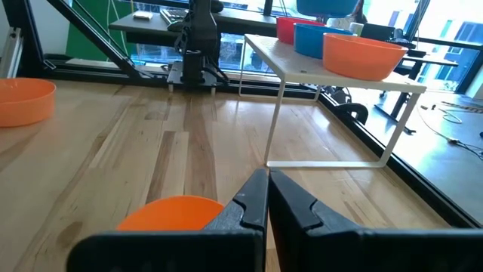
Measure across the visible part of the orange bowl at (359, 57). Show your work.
Actual size ≈ 10.2 cm
Edges: (323, 51), (396, 65)
Size in the image = √((396 - 323)² + (65 - 51)²) = 74 px
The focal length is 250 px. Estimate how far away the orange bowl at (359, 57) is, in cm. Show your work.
Depth = focal length · actual size / size in the image = 250 · 10.2 / 74 = 34.5 cm
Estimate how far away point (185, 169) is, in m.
0.366
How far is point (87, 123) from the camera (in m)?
0.437
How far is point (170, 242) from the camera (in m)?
0.036
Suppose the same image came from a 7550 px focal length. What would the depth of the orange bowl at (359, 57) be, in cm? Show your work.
Depth = focal length · actual size / size in the image = 7550 · 10.2 / 74 = 1040.7 cm
